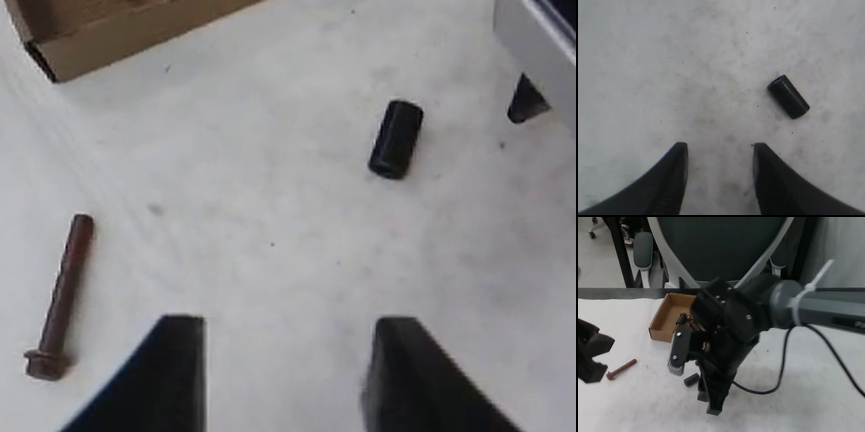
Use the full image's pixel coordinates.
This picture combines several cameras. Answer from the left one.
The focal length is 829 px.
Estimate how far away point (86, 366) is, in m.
0.365
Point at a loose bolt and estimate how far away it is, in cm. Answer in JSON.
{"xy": [56, 299], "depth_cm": 37.0}
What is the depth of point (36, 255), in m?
0.389
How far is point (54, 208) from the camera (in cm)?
39.8
